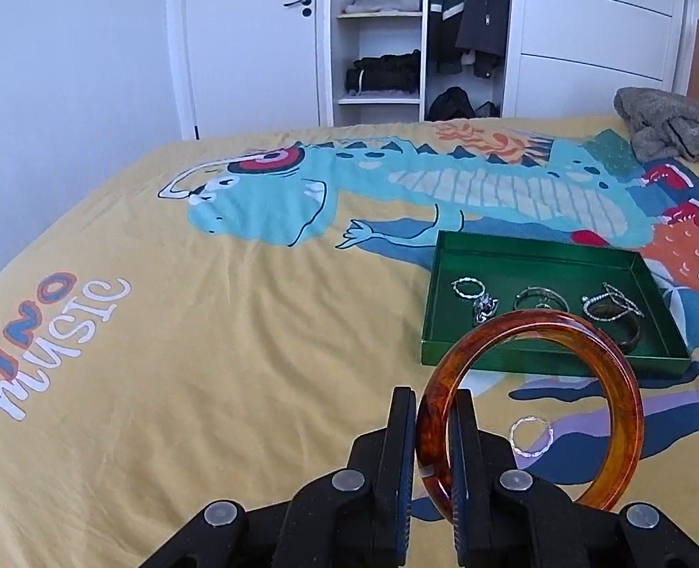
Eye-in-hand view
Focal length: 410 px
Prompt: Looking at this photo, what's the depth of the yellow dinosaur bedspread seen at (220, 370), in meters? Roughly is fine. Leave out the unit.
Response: 0.42

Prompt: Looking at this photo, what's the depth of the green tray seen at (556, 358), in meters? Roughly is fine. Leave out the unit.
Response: 0.37

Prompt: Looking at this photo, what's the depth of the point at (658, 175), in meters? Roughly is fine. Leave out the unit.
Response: 0.68

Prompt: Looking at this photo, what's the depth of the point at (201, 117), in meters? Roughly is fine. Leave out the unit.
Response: 2.31

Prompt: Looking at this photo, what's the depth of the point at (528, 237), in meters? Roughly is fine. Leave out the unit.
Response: 0.57

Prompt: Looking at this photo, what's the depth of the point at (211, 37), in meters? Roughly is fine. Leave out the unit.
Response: 2.00

